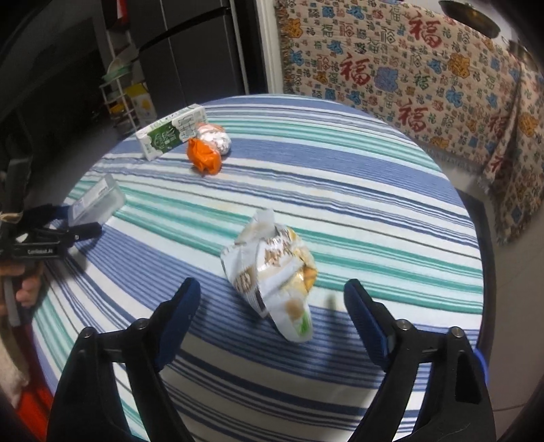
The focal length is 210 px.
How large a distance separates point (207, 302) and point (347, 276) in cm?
10.9

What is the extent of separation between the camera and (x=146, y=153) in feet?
0.89

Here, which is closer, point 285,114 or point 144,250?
point 144,250

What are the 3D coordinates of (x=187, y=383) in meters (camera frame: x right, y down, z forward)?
(-0.058, 0.112, 0.107)

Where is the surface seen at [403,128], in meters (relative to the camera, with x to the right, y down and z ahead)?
(0.514, -0.369, 0.622)

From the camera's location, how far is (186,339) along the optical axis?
0.423 feet

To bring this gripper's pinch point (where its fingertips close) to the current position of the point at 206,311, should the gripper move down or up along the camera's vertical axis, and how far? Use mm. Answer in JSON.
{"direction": "down", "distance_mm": 29}

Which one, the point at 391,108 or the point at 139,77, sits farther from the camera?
the point at 139,77

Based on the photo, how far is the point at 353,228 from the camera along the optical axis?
176 mm

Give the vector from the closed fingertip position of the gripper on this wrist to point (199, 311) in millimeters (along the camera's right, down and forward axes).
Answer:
(-55, 30, 14)

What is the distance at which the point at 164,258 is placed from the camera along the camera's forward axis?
0.574 feet

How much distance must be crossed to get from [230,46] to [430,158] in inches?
34.42

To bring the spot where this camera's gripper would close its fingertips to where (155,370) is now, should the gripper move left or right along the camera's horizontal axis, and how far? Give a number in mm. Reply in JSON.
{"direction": "left", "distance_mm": 40}

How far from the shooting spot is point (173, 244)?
18.4 cm

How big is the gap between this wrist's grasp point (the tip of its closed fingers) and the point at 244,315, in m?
0.04

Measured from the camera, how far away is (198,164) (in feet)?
0.76

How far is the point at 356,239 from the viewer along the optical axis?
170 millimetres

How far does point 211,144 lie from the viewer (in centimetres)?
23.0

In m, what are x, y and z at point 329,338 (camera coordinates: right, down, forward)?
(0.040, 0.078, 0.123)

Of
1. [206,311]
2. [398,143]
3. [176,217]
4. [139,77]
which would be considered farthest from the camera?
[139,77]

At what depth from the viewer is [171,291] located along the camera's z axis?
15.4 centimetres

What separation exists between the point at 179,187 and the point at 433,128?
2.762 feet

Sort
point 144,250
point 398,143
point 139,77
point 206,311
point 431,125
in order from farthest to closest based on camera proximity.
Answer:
1. point 139,77
2. point 431,125
3. point 398,143
4. point 144,250
5. point 206,311

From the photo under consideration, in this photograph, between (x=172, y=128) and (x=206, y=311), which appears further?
(x=172, y=128)

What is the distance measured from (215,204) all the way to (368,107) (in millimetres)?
745

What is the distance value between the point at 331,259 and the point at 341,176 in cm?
10.7

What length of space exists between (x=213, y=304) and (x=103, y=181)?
0.23 m
